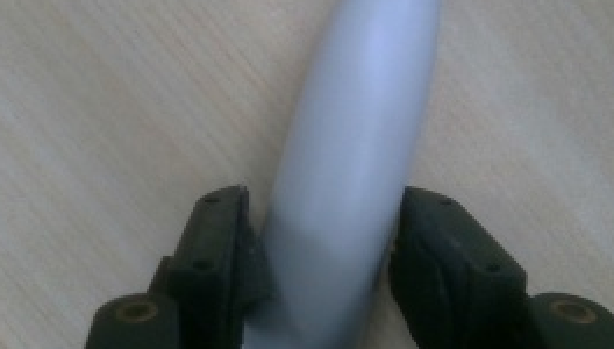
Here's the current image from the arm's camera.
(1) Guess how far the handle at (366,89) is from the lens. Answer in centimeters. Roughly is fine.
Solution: 8 centimeters.
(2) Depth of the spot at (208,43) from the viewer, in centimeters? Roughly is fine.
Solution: 11 centimeters.
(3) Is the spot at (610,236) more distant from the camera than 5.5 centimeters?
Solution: Yes.
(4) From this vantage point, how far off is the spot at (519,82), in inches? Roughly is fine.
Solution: 5 inches.
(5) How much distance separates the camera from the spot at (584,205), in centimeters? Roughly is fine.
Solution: 12 centimeters.
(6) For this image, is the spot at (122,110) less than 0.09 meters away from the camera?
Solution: No.
